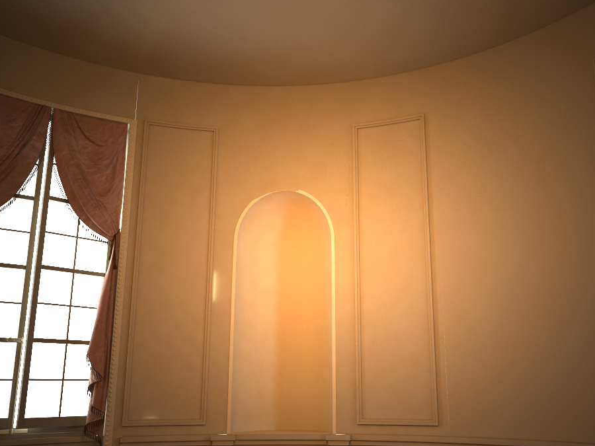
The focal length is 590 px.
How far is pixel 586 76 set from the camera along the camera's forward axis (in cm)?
457

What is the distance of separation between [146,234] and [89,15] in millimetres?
1902

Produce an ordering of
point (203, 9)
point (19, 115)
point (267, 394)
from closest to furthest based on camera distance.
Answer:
point (203, 9)
point (19, 115)
point (267, 394)

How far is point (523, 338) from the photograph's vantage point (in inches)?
178

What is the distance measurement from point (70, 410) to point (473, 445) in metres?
3.38

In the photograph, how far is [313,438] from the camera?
16.5 feet

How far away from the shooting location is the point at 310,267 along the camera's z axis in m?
5.89

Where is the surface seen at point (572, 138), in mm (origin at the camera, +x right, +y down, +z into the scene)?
(2177, -672, 4568)

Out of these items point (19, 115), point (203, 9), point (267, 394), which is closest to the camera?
point (203, 9)

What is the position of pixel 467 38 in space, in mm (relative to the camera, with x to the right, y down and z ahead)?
(1493, -1622, 5153)

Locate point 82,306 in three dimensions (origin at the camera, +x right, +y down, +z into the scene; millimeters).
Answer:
(-1903, 743, 5296)

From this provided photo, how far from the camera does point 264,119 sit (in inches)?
234

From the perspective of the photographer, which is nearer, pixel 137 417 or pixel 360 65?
pixel 137 417

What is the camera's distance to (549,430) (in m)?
4.24

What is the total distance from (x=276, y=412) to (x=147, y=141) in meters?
2.86

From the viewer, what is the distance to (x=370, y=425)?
4976 millimetres

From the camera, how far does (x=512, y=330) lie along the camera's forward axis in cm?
459

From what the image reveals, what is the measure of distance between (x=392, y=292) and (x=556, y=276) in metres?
1.41

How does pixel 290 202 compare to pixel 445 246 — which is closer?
pixel 445 246

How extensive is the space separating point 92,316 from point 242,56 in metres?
2.73

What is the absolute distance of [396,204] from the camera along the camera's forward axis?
5.41 meters

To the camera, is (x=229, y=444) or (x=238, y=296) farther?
(x=238, y=296)

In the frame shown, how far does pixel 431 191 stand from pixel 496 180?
59 cm
